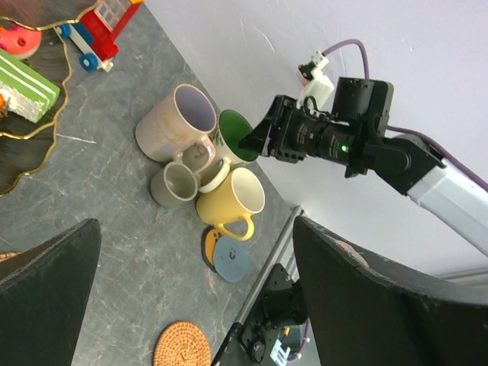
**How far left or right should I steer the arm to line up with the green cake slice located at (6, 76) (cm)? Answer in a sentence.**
The lateral offset of the green cake slice located at (6, 76) from the gripper fingertips is 16.9 cm to the left.

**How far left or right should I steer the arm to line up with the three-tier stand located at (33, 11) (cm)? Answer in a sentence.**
The lateral offset of the three-tier stand located at (33, 11) from the gripper fingertips is 10.5 cm to the left.

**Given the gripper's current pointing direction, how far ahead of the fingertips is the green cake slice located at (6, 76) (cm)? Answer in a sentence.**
The forward offset of the green cake slice located at (6, 76) from the gripper's fingertips along the approach axis is 18.2 cm.

